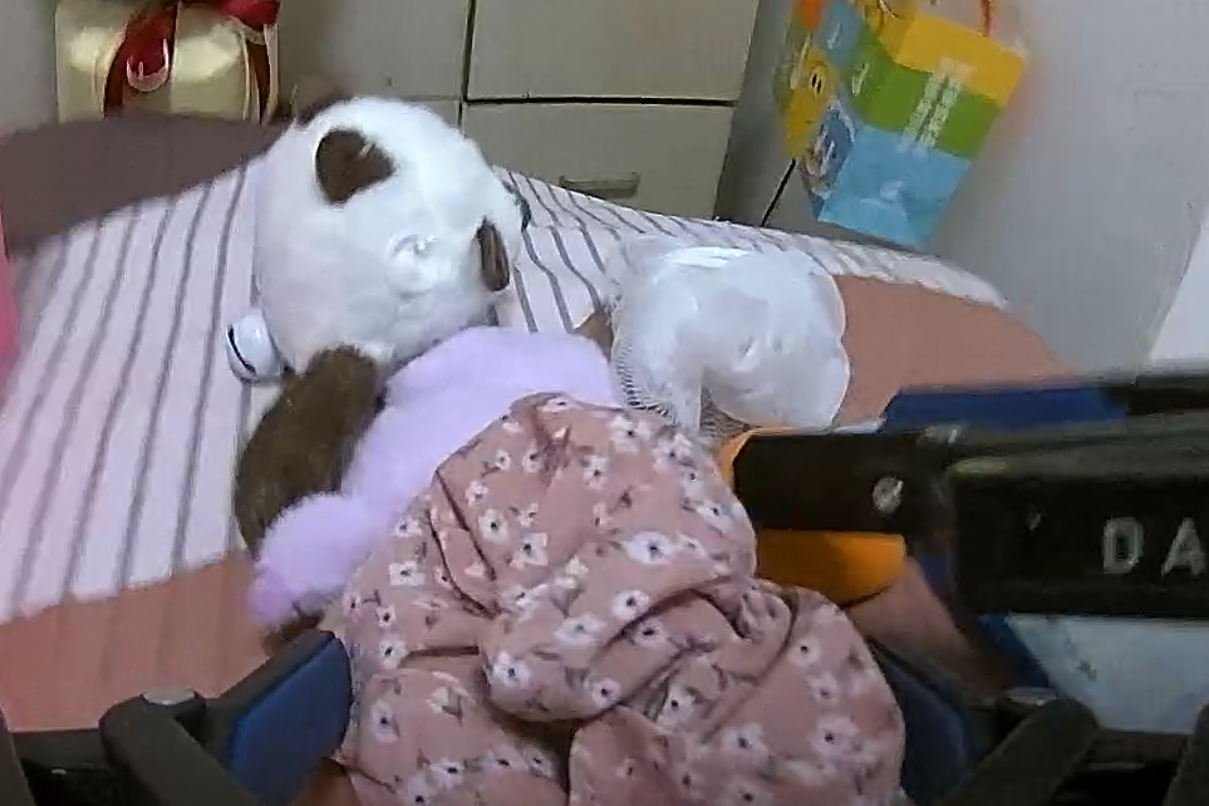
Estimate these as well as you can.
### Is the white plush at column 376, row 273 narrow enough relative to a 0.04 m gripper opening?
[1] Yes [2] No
2

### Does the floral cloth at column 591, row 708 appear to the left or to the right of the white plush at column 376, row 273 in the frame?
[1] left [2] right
2

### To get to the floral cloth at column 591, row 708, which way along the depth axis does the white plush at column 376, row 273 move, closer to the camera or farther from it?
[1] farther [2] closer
2

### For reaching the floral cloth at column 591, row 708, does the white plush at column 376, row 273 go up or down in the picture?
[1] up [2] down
2

